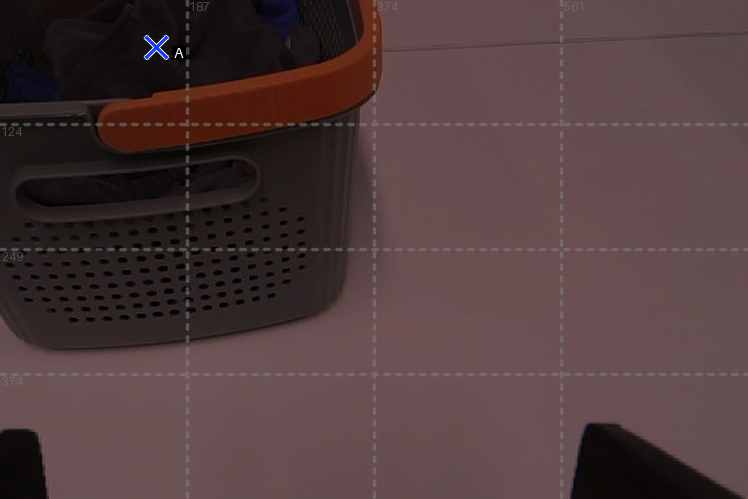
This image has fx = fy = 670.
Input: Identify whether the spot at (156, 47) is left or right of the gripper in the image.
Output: left
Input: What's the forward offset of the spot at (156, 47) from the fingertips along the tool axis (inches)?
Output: 15.6 inches
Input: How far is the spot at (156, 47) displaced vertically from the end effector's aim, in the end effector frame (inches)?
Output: up: 2.7 inches
